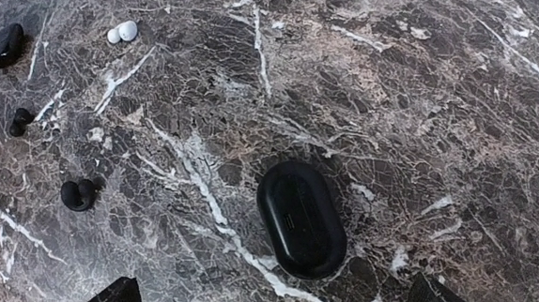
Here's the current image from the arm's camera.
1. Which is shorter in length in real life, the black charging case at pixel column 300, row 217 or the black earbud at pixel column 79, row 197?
the black earbud
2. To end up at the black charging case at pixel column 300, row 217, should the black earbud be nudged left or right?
right
